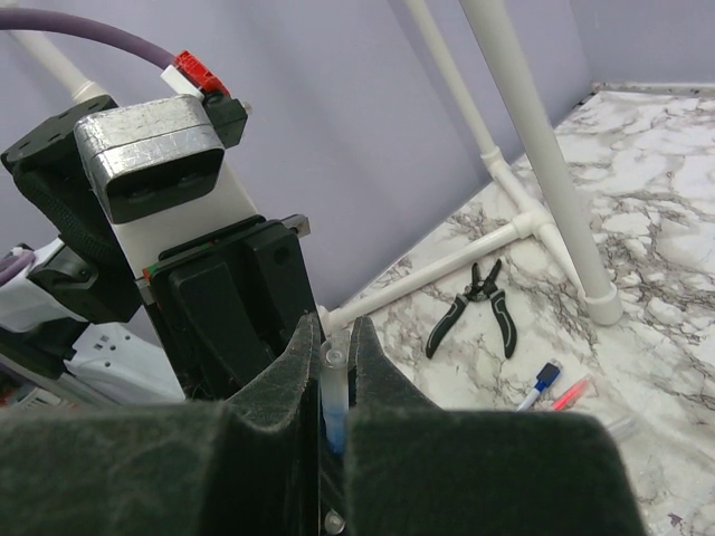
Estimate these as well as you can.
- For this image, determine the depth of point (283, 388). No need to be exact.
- Approx. 0.09 m
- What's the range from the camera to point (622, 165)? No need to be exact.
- Approx. 0.63 m
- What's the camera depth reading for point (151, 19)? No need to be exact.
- Approx. 0.54 m
